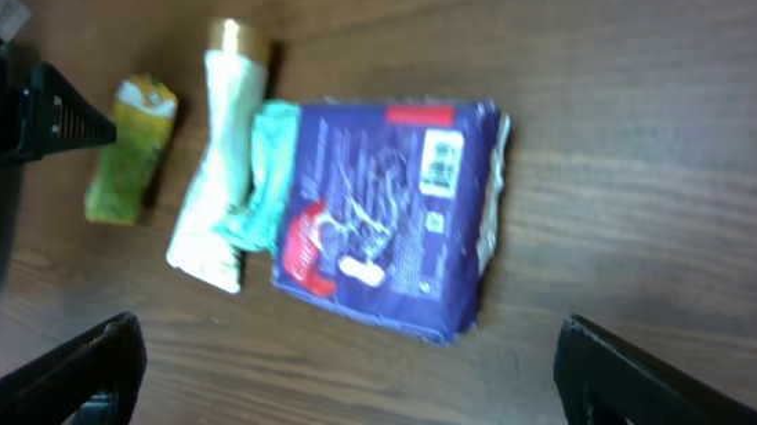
### Is the purple pack to your left, gripper-wise?
no

### Is the white tube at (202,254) to your left, gripper-wise?
yes

### I need the approach-axis distance from the fingertips to the purple pack. Use centimetres. Number only.
13.8

### How far forward along the approach axis does the white tube sit relative to the gripper's fingertips (centimetres)? Number only.
23.7

